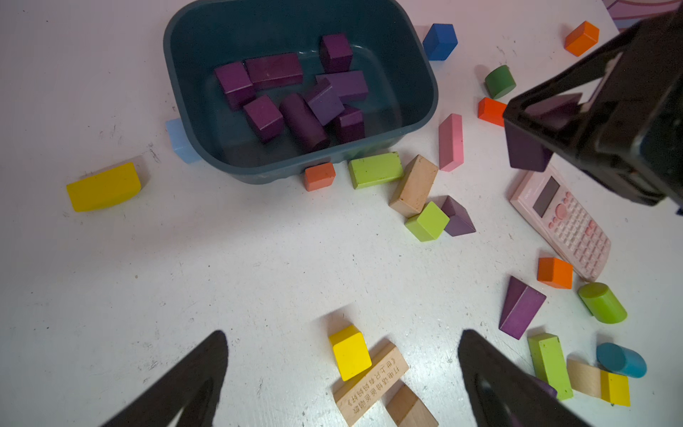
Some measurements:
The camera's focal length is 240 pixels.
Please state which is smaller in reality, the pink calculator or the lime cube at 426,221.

The lime cube

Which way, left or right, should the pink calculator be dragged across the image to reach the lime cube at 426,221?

Left

